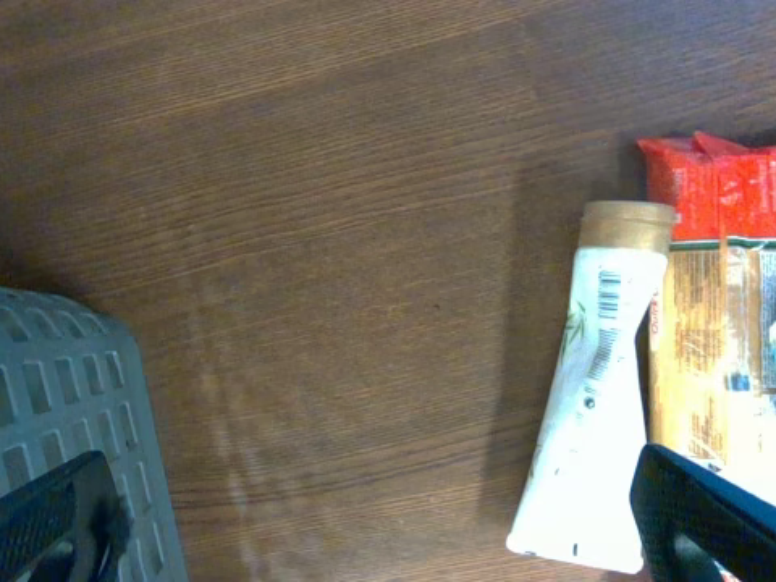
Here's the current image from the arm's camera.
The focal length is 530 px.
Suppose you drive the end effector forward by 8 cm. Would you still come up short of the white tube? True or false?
True.
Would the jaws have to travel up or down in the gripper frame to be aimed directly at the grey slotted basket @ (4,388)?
Down.
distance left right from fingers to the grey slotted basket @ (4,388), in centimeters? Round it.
16 cm to the left.
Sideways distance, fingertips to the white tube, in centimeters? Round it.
12 cm to the right.
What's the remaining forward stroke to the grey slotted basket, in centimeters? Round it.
11 cm.
